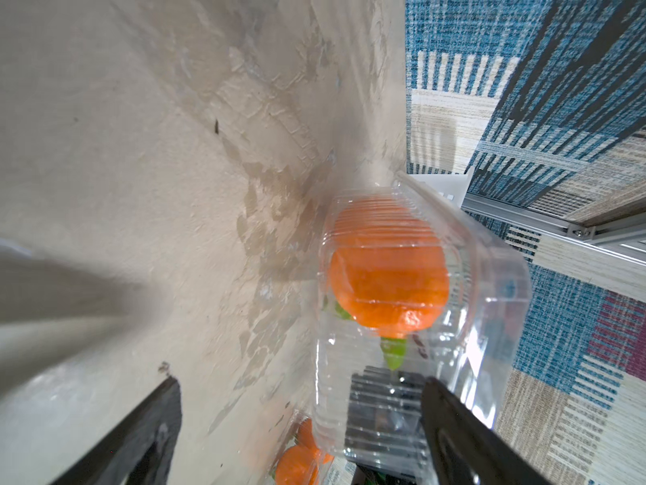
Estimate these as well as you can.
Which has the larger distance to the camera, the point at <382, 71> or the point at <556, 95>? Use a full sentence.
Between the point at <382, 71> and the point at <556, 95>, the one lying at greater depth is the point at <556, 95>.
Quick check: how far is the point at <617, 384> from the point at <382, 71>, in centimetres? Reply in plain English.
Straight-line distance, the point at <617, 384> to the point at <382, 71>: 73.3 centimeters.
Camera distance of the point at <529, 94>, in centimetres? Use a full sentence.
From where the picture was taken, the point at <529, 94> is about 33.7 centimeters away.
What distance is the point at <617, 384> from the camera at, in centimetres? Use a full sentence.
The picture puts the point at <617, 384> at a depth of 57.5 centimeters.
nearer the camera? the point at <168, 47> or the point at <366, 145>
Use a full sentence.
Comparing the point at <168, 47> and the point at <366, 145>, the smaller distance from the camera belongs to the point at <168, 47>.
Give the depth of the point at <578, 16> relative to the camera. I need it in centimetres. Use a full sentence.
From the viewpoint of this photo, the point at <578, 16> is 23.8 centimeters away.
